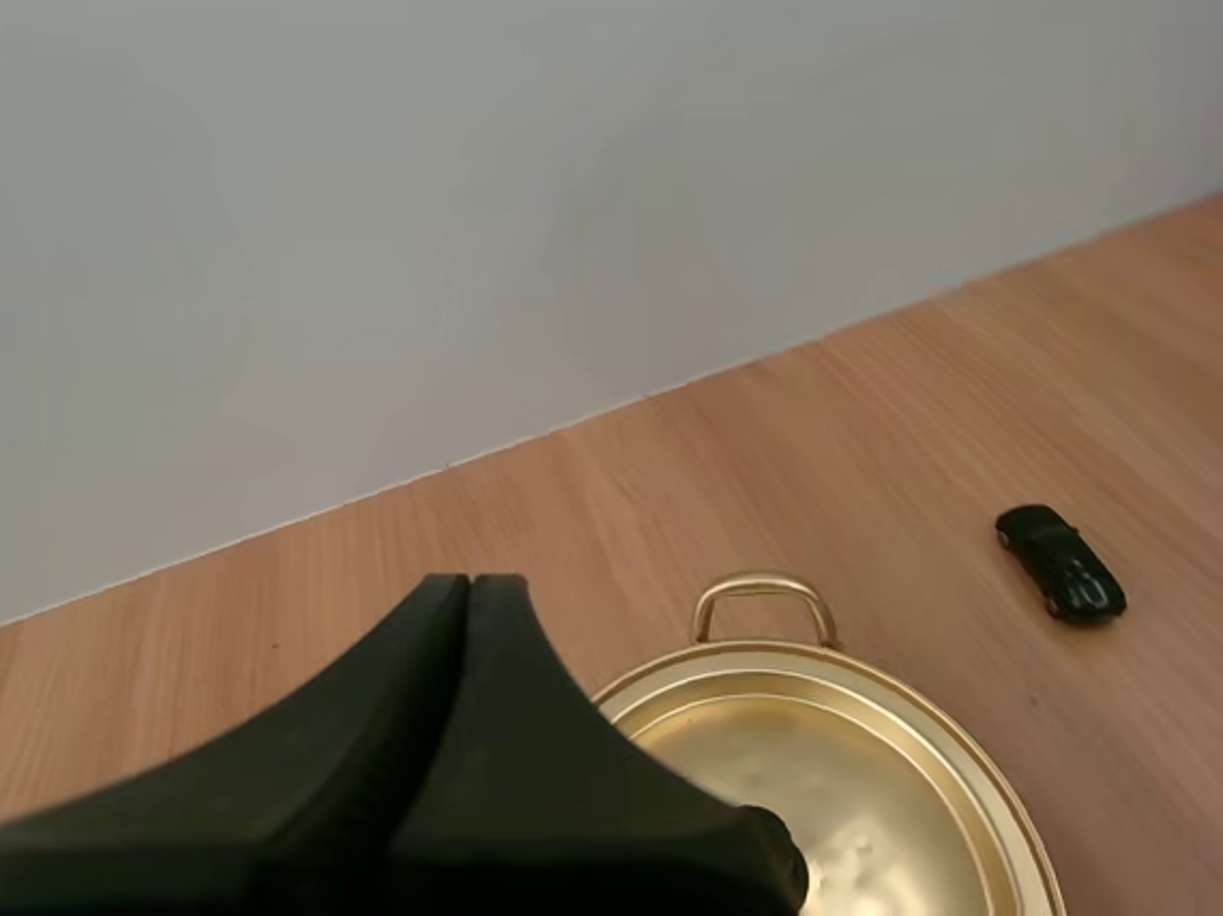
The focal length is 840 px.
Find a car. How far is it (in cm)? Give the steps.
Pixel: (1086, 595)
Endpoints: (1017, 508), (1103, 623)
Size in pixels = √((1103 − 1017)² + (623 − 508)²) = 144 px
Physical size ≈ 6.3 cm
Distance from the camera = focal length × physical size ÷ size in pixels = 840 × 6.3 ÷ 144 = 36.8 cm
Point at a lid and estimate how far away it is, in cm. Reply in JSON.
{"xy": [904, 818], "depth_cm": 26.6}
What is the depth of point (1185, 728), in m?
0.33
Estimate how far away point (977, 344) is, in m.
0.52
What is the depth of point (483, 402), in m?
0.52
